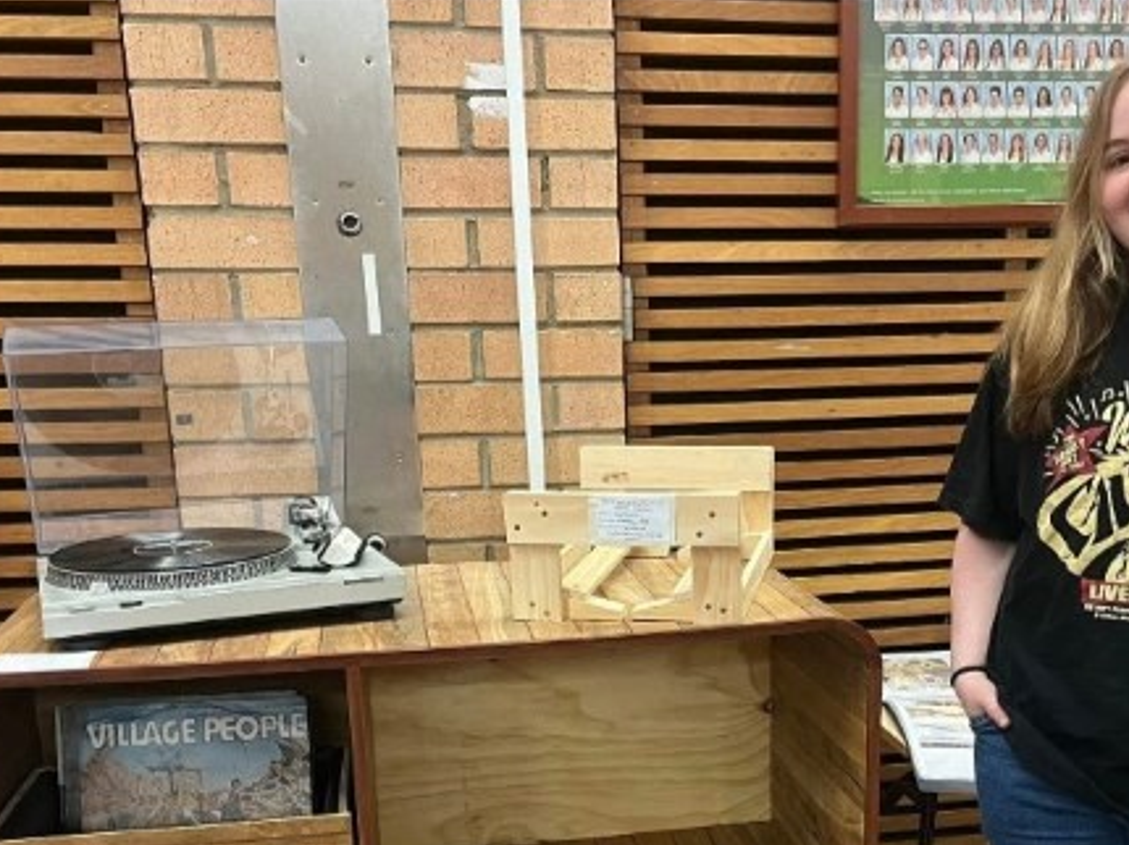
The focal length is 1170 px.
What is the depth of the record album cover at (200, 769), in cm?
149.7
